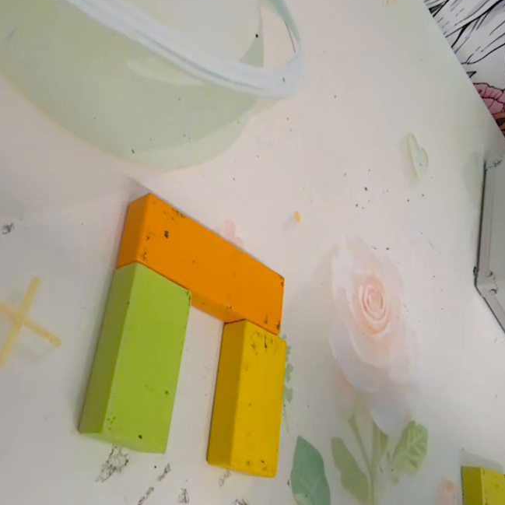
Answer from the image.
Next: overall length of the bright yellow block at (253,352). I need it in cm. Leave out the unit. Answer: 5.9
